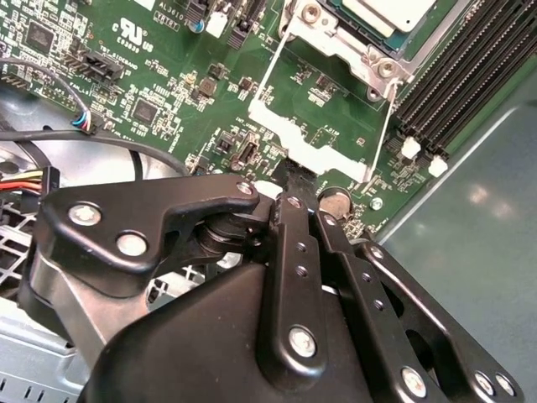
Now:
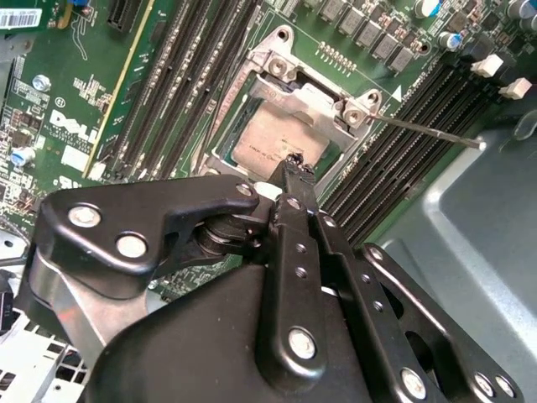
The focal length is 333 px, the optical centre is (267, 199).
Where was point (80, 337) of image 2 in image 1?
on the gripper
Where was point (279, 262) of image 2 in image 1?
on the gripper
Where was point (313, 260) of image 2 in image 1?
on the gripper
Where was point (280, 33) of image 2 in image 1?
out of view
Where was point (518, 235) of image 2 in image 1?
out of view
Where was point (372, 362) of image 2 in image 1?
on the gripper
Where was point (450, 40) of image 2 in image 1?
out of view
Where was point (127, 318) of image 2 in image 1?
on the gripper
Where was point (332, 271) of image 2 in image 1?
on the gripper
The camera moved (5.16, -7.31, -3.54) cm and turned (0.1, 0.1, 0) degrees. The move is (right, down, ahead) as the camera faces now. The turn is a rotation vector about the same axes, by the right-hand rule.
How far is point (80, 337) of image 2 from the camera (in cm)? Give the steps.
Match in image 1: it moves with the camera, so can't triangulate
Estimated depth ≈ 6.5 cm
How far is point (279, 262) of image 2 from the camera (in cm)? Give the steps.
Match in image 1: it moves with the camera, so can't triangulate
Estimated depth ≈ 8.4 cm
